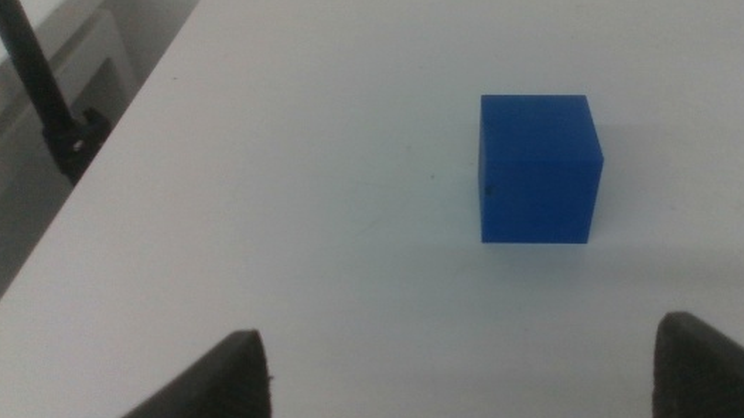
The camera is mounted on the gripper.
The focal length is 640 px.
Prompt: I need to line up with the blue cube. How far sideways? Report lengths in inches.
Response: 1.3 in right

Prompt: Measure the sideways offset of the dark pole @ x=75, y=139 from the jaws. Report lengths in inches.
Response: 10.3 in left

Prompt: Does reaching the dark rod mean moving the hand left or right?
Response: left

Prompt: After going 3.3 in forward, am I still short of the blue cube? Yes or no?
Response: yes

